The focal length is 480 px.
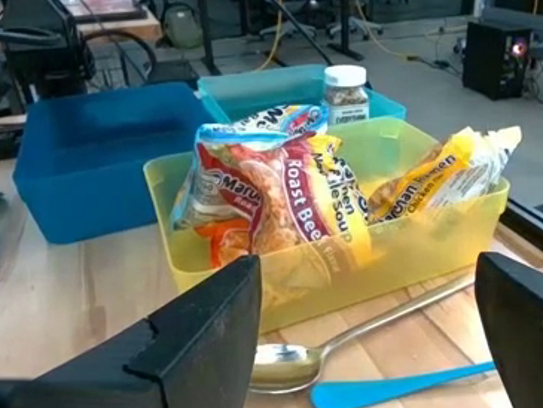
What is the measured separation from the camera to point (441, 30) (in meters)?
5.013

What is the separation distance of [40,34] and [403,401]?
0.537 metres

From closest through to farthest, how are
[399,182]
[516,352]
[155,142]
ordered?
1. [516,352]
2. [399,182]
3. [155,142]

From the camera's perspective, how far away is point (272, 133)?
1.172 ft

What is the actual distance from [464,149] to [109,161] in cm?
44.5

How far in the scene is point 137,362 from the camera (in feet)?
0.212

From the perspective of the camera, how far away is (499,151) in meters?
0.336

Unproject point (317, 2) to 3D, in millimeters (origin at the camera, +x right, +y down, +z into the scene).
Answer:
(470, -2020, 4795)

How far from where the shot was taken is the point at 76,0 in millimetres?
1869

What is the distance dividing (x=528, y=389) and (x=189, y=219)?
326mm

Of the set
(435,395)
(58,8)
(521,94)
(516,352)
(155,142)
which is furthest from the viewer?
(521,94)

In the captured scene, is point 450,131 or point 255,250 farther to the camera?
point 450,131

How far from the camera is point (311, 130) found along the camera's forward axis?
358mm

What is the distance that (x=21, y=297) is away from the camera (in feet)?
1.301

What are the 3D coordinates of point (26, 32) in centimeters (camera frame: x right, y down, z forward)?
(-26.9, -19.1, 57.0)

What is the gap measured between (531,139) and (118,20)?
220.2 cm

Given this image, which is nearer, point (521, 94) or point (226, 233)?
point (226, 233)

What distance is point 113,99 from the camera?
65.3 cm

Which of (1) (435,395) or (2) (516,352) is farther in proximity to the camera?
(1) (435,395)

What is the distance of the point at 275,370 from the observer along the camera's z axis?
0.282 m

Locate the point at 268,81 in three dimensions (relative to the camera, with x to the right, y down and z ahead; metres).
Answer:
(-0.002, -0.177, 0.703)

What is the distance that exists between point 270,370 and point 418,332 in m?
0.107

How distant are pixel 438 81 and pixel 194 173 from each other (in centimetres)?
369.4
